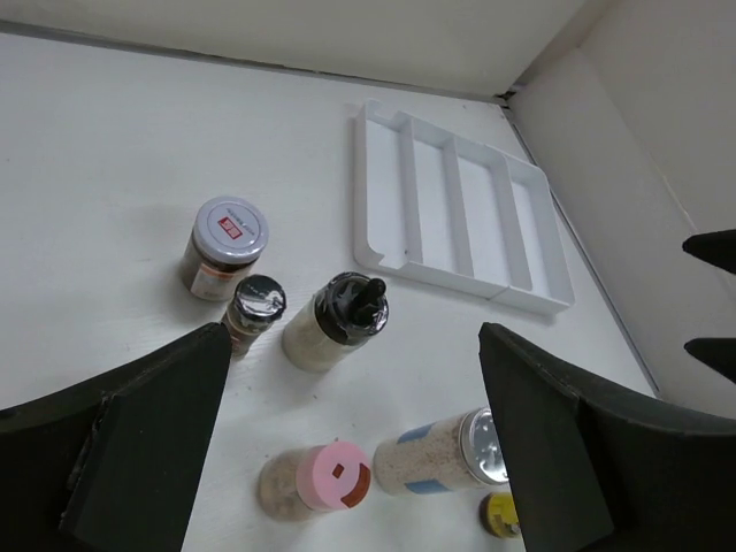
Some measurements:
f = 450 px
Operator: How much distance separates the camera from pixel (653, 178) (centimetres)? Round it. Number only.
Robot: 76
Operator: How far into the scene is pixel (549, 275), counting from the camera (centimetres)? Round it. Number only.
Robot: 71
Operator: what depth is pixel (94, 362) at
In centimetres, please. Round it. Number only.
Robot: 37
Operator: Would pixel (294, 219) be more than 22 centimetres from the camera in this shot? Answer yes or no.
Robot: Yes
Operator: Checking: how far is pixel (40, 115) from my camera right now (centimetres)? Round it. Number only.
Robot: 43
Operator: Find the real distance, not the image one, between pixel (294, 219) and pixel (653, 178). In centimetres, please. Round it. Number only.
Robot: 63
